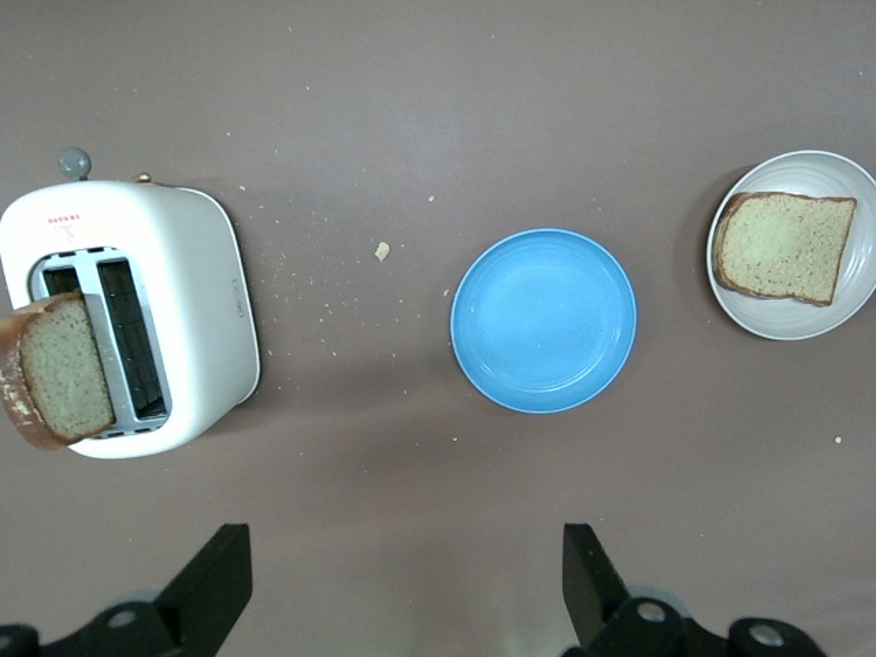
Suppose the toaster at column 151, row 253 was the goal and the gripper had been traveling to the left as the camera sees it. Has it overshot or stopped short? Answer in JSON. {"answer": "stopped short"}
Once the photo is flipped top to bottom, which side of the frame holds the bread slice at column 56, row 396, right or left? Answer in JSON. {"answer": "left"}
